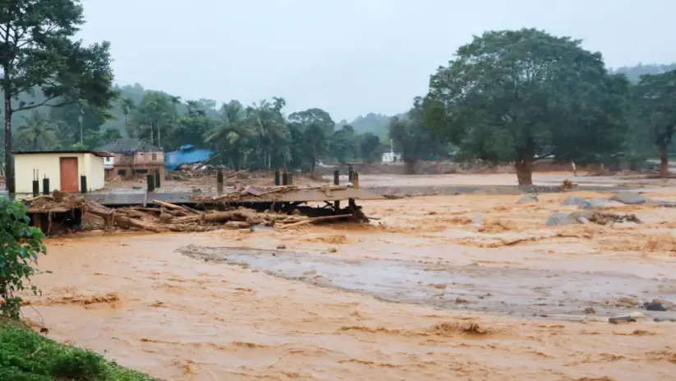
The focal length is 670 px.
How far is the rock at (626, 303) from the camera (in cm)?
993.0
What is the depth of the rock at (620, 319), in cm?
855.5
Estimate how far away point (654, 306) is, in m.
9.375
